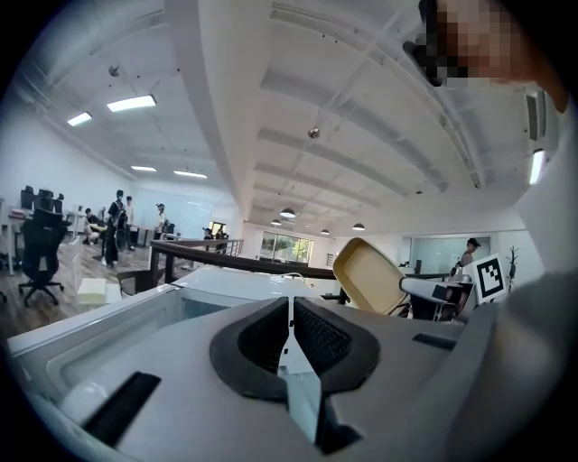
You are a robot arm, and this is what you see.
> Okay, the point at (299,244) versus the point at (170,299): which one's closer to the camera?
the point at (170,299)
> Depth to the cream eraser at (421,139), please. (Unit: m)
cream eraser not visible
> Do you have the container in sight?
yes
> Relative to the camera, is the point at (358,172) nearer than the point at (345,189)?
yes
